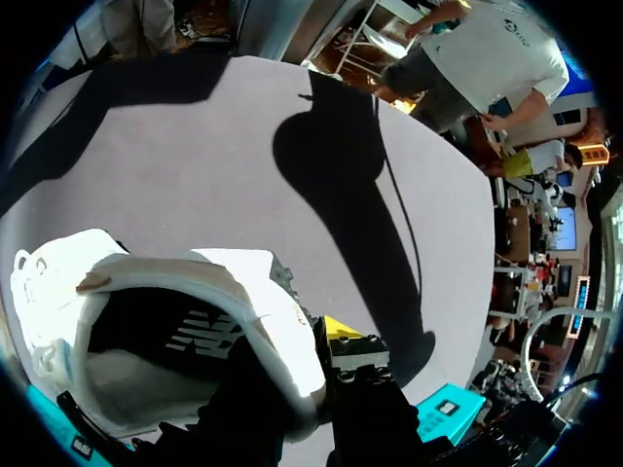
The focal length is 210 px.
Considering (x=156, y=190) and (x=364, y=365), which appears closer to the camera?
(x=364, y=365)

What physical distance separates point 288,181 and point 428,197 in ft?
0.860

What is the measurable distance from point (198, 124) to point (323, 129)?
160mm

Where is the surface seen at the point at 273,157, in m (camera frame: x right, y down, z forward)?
(-0.042, -0.092, 0.220)

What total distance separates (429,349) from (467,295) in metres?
0.187

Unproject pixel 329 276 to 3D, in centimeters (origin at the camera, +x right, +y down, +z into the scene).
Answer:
(2.3, 4.6, 24.0)

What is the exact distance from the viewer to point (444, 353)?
354 millimetres

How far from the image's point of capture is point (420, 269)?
0.308m

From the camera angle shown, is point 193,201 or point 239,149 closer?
point 193,201

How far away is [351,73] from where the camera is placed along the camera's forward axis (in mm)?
1237

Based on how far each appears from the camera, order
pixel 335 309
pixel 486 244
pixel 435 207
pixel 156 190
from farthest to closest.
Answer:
pixel 486 244 → pixel 435 207 → pixel 335 309 → pixel 156 190

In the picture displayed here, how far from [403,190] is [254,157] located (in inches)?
9.00

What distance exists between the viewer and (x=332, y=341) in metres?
0.084

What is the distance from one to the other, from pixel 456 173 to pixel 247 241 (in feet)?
1.573

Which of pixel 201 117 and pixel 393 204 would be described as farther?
pixel 393 204

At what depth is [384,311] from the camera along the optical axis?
27.3 cm

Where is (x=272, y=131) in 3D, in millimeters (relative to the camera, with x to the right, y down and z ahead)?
(-45, -126, 220)

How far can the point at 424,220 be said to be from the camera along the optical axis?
1.042 feet

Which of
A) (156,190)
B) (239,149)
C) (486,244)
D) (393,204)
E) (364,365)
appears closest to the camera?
(364,365)

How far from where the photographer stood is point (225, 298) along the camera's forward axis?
6.7 cm

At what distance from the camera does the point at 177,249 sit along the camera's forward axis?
0.177 metres

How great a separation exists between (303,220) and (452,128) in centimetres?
147.6

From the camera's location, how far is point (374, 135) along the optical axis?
282 millimetres
